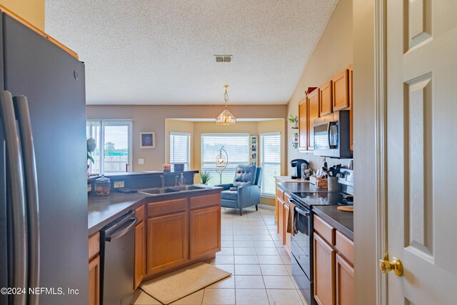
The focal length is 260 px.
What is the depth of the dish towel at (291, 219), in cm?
264.1
